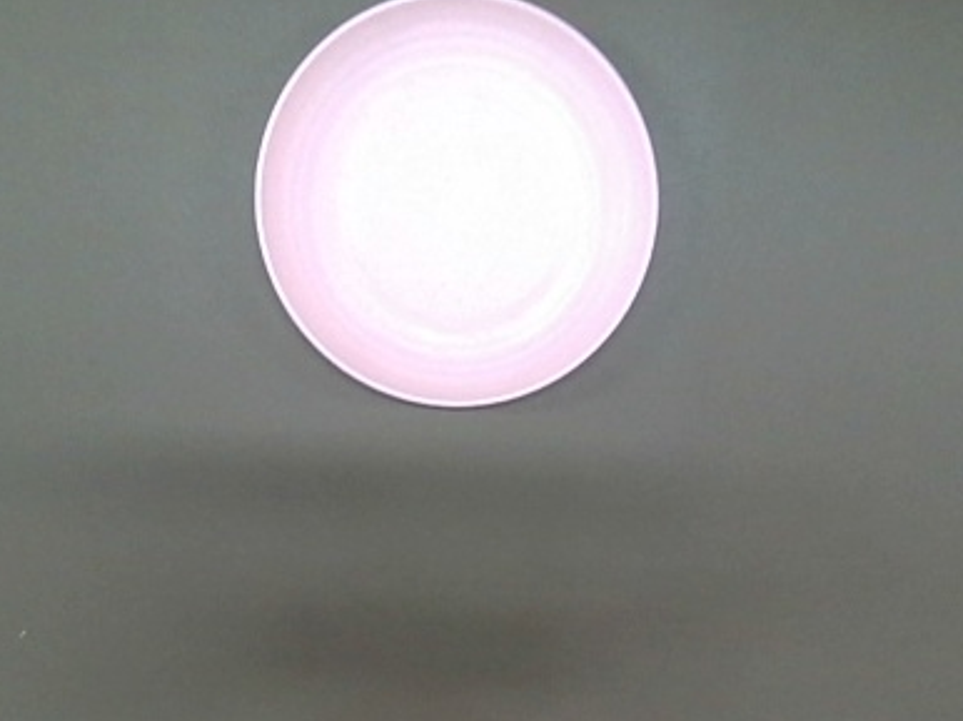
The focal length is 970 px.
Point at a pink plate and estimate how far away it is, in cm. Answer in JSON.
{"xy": [457, 165], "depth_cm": 48.7}
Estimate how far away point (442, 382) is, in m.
0.500
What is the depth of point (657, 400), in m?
0.518
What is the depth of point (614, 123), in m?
0.473
